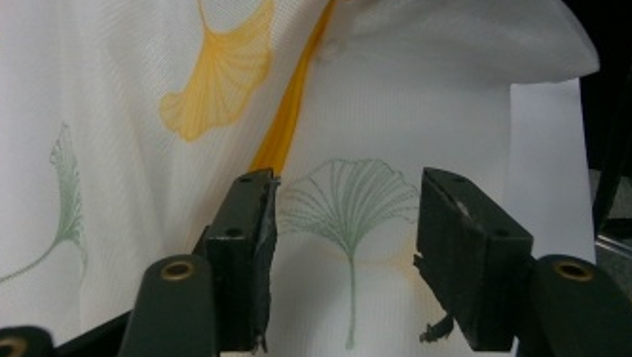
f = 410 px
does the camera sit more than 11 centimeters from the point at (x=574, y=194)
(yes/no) Yes
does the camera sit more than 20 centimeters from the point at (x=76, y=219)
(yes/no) No
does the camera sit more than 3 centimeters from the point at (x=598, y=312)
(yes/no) Yes
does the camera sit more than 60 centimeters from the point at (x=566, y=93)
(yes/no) No
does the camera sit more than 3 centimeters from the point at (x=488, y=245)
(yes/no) Yes
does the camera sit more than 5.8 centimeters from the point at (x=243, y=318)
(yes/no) Yes
